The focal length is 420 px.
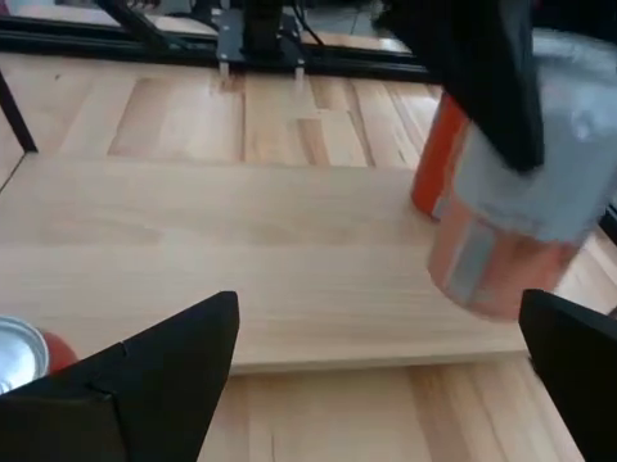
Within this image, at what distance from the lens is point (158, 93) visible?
546mm

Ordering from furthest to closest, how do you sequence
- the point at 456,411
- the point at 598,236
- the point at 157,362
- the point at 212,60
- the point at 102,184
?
1. the point at 212,60
2. the point at 598,236
3. the point at 102,184
4. the point at 456,411
5. the point at 157,362

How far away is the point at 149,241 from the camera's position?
0.31m

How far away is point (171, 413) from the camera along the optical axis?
0.250 feet

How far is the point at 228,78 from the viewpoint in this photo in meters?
0.60

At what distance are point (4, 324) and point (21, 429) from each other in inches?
6.03

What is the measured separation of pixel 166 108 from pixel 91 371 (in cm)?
50.5

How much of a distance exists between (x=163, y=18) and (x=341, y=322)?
0.63 metres

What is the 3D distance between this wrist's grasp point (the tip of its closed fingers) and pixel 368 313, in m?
0.18

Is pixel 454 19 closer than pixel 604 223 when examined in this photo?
Yes

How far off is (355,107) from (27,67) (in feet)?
1.38

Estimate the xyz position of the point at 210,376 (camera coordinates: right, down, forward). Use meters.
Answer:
(-0.021, 0.031, 0.091)

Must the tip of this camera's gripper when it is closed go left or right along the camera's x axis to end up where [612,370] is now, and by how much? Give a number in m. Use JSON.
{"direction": "right", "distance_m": 0.034}

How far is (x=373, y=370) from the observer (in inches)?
11.64

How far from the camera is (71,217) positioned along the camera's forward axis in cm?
31.8

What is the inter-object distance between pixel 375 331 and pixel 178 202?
185mm

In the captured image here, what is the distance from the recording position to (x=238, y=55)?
598 mm

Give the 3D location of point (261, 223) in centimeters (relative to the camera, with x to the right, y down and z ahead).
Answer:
(-3.6, -0.6, 33.2)

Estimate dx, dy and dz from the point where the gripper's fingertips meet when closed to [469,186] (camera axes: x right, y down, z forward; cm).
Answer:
(5.3, -4.0, 7.7)

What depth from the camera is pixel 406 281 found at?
0.997ft

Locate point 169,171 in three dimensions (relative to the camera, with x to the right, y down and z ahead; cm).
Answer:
(-11.7, -5.1, 36.6)

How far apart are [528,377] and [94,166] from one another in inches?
15.17

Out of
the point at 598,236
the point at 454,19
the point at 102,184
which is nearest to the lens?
the point at 454,19

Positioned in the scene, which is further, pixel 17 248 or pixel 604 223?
pixel 604 223

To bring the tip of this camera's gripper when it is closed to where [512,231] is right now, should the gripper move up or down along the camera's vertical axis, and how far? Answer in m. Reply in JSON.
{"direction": "up", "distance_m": 0.019}

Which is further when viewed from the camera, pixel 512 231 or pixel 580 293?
pixel 580 293

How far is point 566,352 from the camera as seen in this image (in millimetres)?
83
